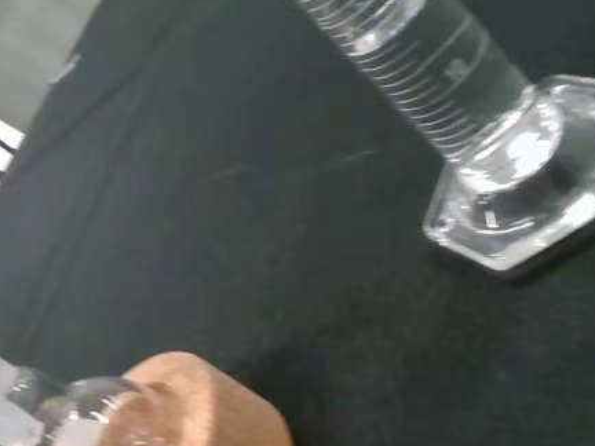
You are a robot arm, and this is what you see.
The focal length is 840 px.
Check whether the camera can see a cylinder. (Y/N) Y
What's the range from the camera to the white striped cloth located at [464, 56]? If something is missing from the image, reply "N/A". N/A
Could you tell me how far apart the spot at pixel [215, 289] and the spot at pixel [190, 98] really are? 19.6 cm
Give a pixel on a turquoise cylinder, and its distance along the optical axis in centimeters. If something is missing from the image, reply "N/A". N/A
